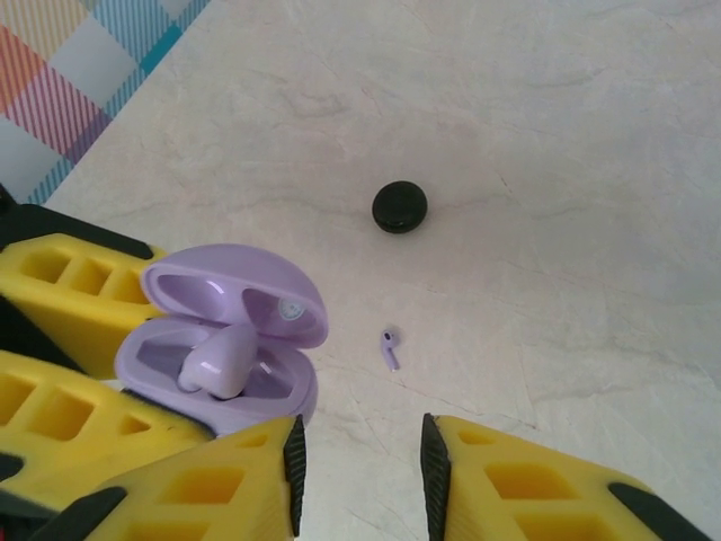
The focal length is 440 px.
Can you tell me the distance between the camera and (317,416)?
14.04 inches

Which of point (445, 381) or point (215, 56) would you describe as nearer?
point (445, 381)

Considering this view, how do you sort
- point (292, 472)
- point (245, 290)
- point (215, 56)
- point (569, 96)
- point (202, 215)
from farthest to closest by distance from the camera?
1. point (215, 56)
2. point (202, 215)
3. point (569, 96)
4. point (245, 290)
5. point (292, 472)

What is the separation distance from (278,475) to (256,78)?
55.1 cm

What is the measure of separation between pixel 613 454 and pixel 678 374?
0.069 metres

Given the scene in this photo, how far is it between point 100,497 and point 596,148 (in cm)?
41.2

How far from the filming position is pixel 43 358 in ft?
0.450

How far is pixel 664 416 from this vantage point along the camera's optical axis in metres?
0.286

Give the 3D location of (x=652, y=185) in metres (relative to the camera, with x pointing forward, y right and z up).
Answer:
(0.343, 0.233, 0.068)

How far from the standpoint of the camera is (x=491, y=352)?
1.096 ft

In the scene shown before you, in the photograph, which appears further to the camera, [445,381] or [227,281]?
[445,381]

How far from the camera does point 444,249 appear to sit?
37.8 cm

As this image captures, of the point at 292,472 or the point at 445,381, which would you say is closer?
the point at 292,472

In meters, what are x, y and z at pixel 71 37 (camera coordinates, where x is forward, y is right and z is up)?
(0.574, -0.371, 0.307)

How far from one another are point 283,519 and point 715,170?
1.322 ft

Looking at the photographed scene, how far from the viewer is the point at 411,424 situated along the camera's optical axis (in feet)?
1.090

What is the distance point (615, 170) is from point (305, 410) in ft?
1.166

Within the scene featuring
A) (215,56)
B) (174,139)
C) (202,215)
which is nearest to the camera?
(202,215)

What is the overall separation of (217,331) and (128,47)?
2.291 feet

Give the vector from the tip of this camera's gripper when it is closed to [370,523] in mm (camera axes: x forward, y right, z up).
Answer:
(222, 9, -145)

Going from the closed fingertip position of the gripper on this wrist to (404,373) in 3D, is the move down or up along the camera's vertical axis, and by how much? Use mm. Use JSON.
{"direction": "down", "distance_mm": 45}

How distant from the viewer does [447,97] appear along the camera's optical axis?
43.7 centimetres

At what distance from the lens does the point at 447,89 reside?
1.448ft

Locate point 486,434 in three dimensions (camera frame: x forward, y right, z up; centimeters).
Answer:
(7.9, 2.3, -2.9)

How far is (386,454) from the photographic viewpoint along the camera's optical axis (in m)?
0.329

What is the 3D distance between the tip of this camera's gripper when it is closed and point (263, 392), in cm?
2.7

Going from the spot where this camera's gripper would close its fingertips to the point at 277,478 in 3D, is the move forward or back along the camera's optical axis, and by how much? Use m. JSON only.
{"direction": "back", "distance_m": 0.025}
